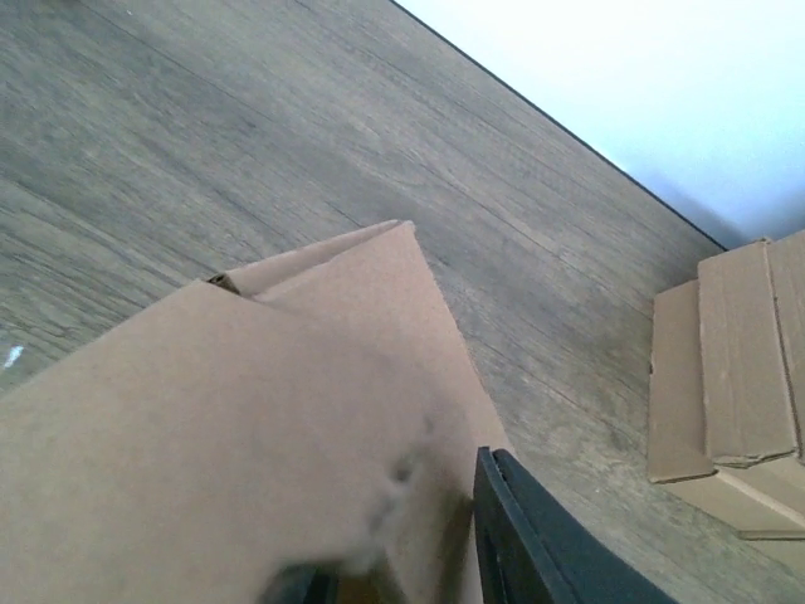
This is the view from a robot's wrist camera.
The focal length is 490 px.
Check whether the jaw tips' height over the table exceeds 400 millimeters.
No

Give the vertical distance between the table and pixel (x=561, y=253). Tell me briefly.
Relative to the table, the height of pixel (x=561, y=253) is 0 millimeters.

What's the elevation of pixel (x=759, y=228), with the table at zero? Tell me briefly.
Measured up from the table, pixel (x=759, y=228) is at 30 millimeters.

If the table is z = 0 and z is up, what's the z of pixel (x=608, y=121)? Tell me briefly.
Relative to the table, the height of pixel (x=608, y=121) is 23 millimeters.

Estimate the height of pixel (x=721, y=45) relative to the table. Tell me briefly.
Relative to the table, the height of pixel (x=721, y=45) is 136 millimeters.

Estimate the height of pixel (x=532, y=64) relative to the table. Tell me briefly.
Measured up from the table, pixel (x=532, y=64) is at 22 millimeters.

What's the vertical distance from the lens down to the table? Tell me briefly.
The camera is 273 millimeters above the table.

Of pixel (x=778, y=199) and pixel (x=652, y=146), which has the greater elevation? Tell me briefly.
Of pixel (x=778, y=199) and pixel (x=652, y=146), pixel (x=778, y=199) is higher.

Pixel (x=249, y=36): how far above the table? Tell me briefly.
Measured up from the table, pixel (x=249, y=36) is at 0 millimeters.

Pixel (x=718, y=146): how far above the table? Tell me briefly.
Measured up from the table, pixel (x=718, y=146) is at 71 millimeters.

